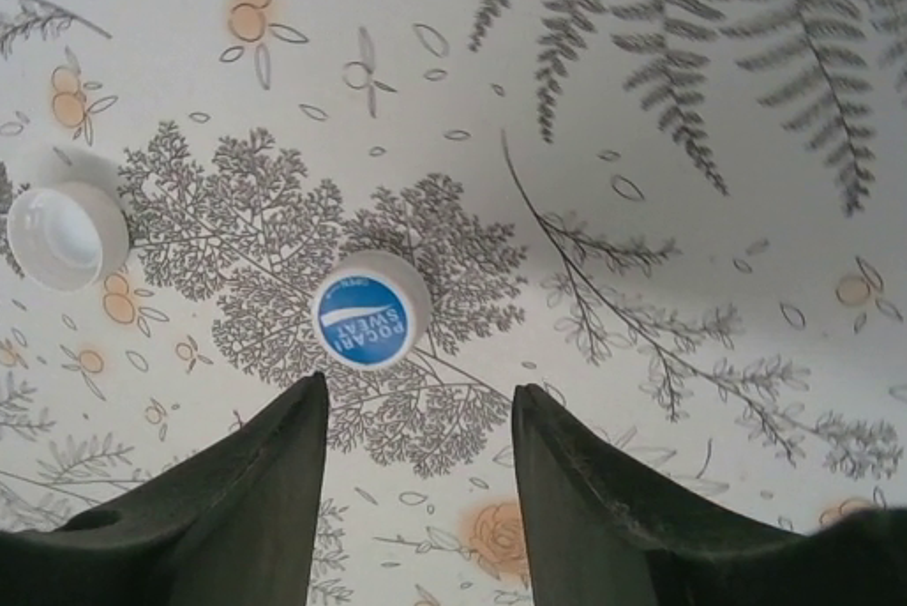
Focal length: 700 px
Operator: Is the blue cap near [371, 315] less than 2 inches from the gripper's fingertips?
Robot: yep
